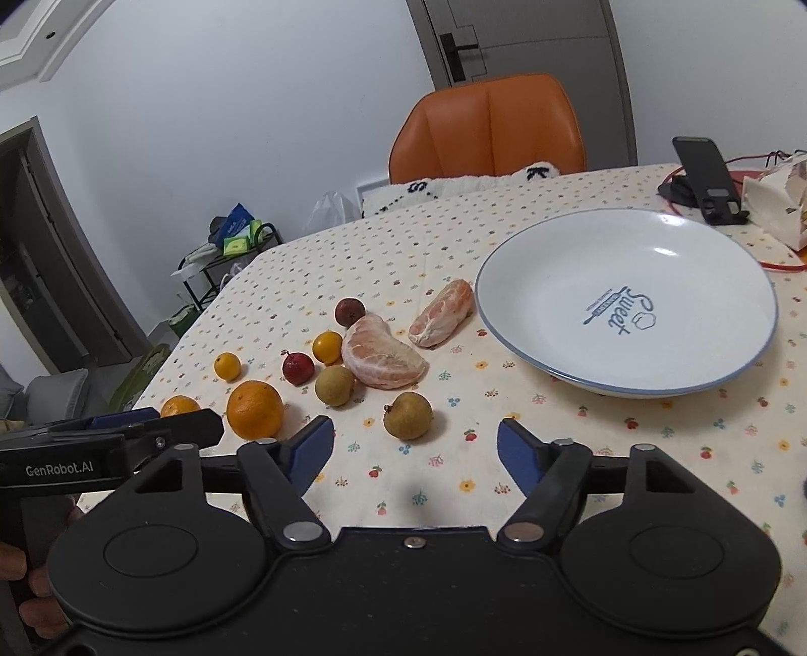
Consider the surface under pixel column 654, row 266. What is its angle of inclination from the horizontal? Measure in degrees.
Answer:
18
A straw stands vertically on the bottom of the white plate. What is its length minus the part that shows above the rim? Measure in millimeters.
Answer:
35
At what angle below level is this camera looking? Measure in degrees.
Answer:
34
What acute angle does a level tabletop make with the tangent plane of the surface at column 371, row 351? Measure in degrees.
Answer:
14
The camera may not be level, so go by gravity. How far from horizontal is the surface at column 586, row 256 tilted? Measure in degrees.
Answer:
30
